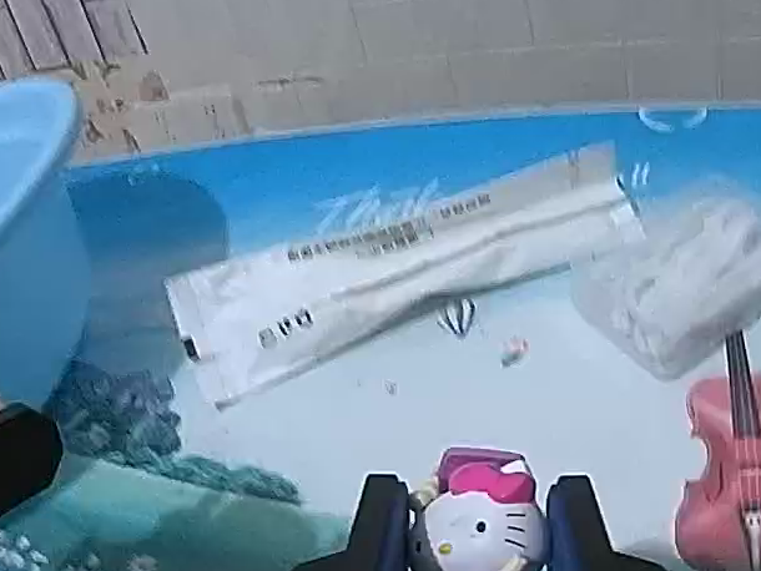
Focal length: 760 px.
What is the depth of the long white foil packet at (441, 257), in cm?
30.0
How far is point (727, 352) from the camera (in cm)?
25.4
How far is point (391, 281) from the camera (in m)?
0.286
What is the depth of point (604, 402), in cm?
24.8
